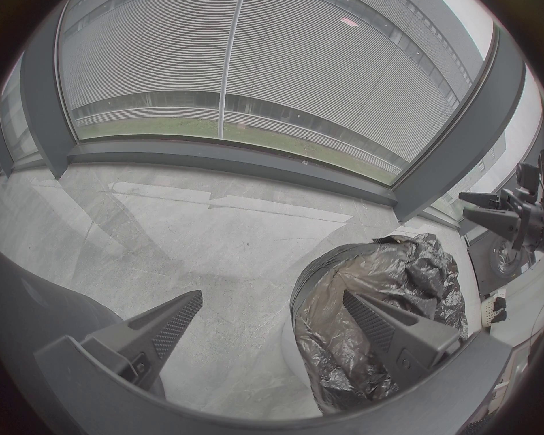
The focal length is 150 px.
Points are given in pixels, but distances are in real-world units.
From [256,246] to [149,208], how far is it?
0.885 ft

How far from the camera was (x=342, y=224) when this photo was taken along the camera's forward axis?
425mm

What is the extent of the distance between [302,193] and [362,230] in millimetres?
229

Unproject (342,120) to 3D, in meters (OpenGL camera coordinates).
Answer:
(0.211, 0.291, -0.378)

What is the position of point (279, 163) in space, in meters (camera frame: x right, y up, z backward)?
(0.022, 0.161, -0.431)

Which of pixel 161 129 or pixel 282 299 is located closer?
pixel 282 299

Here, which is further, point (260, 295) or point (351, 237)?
point (351, 237)

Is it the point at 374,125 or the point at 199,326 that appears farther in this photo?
the point at 374,125

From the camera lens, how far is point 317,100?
33.4 cm

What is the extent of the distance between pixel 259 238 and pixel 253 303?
13.6 cm

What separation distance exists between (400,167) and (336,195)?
355 mm

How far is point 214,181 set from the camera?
1.266 ft

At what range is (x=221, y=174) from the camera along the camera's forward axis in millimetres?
404

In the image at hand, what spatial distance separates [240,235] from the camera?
0.33 m

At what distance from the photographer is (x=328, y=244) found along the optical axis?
0.37 meters

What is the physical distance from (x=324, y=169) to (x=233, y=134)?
313mm

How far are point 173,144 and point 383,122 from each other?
0.65 meters

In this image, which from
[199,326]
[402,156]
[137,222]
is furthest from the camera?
[402,156]

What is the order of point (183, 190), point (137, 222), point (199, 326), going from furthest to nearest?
1. point (183, 190)
2. point (137, 222)
3. point (199, 326)

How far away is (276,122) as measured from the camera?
389 millimetres

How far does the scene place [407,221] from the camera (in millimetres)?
581

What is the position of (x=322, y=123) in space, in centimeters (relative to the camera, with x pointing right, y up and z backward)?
(14.9, 28.0, -38.9)

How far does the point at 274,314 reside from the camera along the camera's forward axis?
254 millimetres
